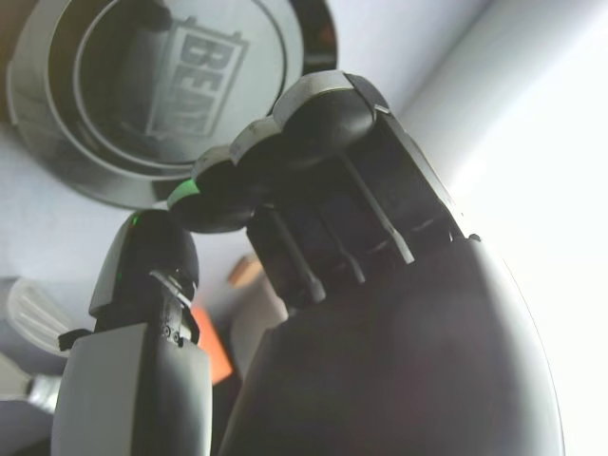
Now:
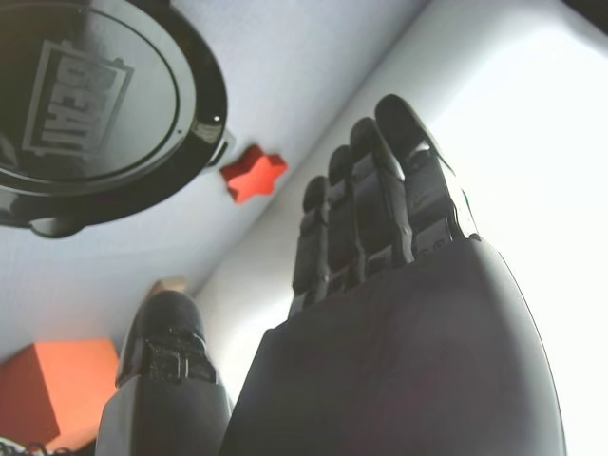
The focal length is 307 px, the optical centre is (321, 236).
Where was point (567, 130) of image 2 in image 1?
out of view
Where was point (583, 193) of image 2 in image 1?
out of view
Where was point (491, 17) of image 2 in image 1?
out of view
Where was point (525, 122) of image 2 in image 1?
out of view
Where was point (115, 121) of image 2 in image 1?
[227, 100]
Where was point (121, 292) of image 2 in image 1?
[212, 268]
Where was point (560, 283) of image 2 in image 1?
out of view
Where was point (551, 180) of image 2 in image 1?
out of view
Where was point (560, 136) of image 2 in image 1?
out of view
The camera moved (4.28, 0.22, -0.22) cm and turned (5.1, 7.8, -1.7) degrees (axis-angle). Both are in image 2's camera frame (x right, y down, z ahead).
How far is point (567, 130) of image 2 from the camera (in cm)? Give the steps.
In image 1: out of view, so can't triangulate
Estimated depth: about 22.8 cm
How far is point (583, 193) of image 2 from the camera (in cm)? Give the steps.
In image 1: out of view, so can't triangulate
Estimated depth: about 23.5 cm
